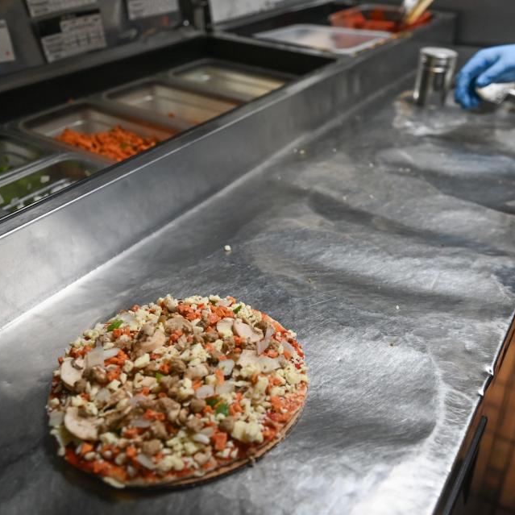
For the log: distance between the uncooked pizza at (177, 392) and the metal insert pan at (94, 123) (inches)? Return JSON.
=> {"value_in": 28.3}
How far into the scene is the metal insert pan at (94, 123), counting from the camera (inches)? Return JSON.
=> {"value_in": 50.2}
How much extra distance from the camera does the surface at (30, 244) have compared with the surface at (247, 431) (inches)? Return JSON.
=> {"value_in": 5.7}
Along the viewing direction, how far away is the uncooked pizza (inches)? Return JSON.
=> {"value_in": 28.2}
